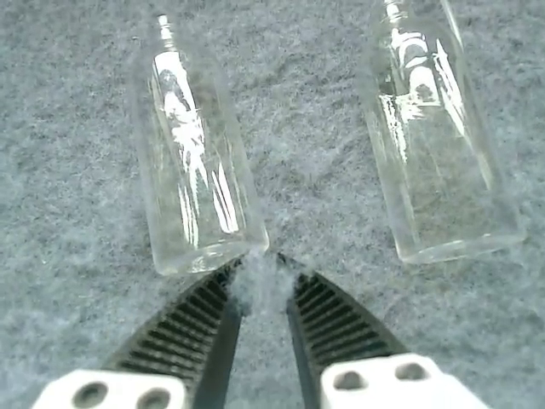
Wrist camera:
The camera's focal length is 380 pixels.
How far is the spot at pixel (530, 294) from where the picture was taken? Report lengths in m. Format: JSON

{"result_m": 0.148}

How far is the spot at pixel (352, 87) from me, looking through this camera? Report lengths in m. Format: JSON

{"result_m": 0.184}

Is the spot at pixel (111, 141) or is the spot at pixel (457, 247) the farther one from the camera? Format: JSON

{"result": "spot at pixel (111, 141)"}

